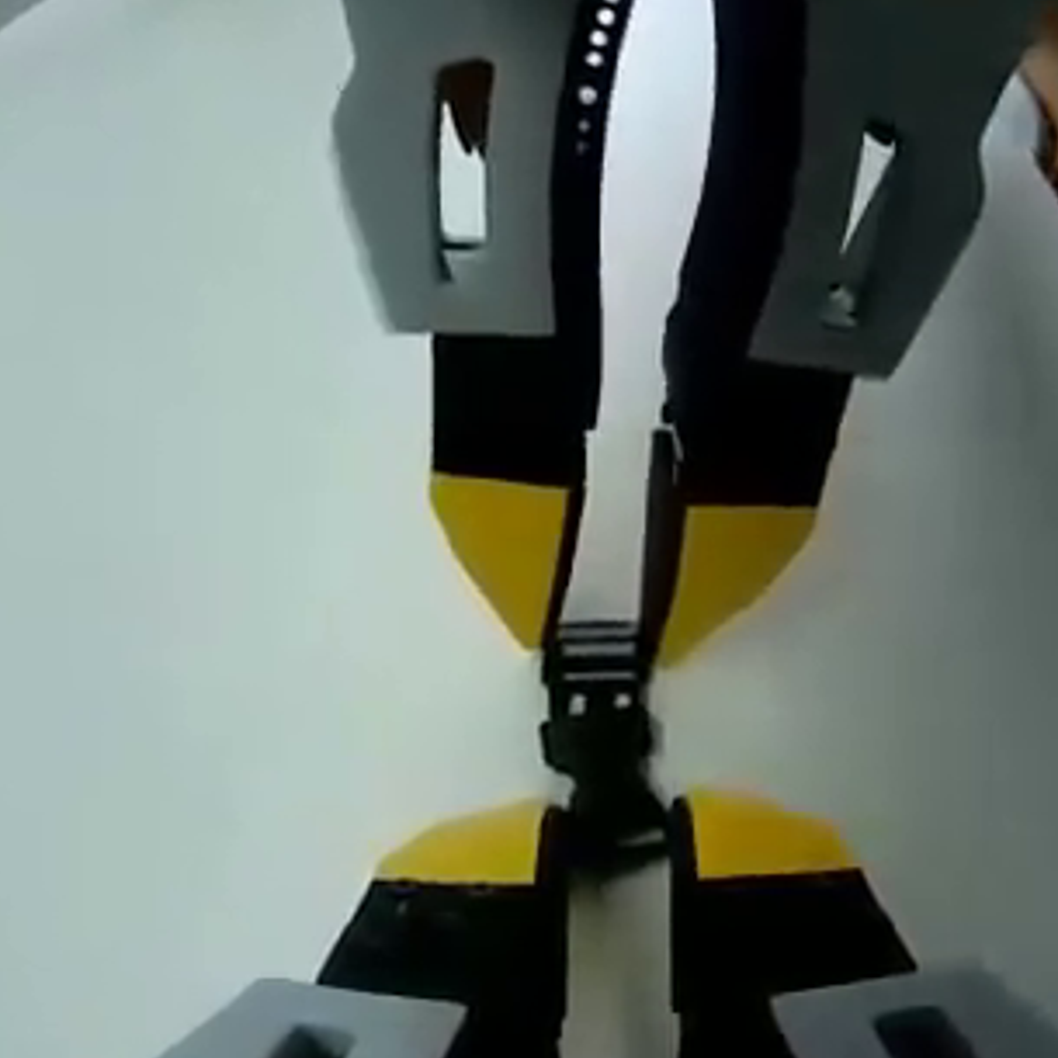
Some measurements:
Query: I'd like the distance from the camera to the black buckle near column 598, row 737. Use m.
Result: Approximately 0.123 m.
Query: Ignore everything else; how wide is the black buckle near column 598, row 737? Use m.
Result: roughly 0.020 m
